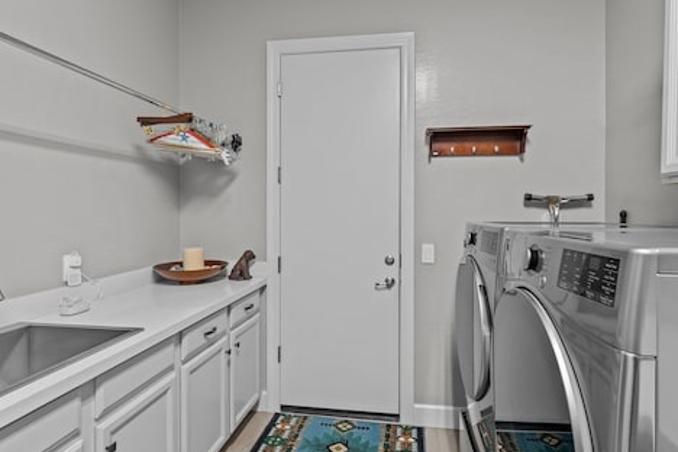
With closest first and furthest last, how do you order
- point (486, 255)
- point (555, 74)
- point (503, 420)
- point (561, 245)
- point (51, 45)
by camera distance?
point (561, 245)
point (503, 420)
point (486, 255)
point (51, 45)
point (555, 74)

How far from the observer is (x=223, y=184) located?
2837mm

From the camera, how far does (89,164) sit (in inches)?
81.2

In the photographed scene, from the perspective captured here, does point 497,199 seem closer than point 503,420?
No

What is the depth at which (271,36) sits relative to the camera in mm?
2753

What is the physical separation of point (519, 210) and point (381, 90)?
1.06 meters

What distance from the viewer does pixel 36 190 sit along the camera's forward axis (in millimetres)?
1777

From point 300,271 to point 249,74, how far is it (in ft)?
4.21

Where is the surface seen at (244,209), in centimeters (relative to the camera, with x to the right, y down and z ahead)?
(-60, -11, 282)

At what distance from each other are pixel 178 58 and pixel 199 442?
2.26 m

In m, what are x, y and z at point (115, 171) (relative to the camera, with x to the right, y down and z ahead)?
(-1.13, -0.28, 2.25)

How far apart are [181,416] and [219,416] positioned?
1.26ft

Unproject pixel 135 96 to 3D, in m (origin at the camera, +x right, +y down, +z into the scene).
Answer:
(-0.99, -0.63, 2.16)

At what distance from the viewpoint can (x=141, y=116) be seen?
2451 millimetres

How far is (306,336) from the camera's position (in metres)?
2.75

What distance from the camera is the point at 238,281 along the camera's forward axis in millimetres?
2579

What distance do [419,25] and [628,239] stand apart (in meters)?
2.09

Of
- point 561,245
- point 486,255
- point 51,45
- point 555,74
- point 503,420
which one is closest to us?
point 561,245

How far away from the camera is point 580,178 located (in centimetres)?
246

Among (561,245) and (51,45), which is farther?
(51,45)

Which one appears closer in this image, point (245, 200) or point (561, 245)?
point (561, 245)

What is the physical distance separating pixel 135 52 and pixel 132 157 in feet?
1.90

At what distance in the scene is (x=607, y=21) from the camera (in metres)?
2.38
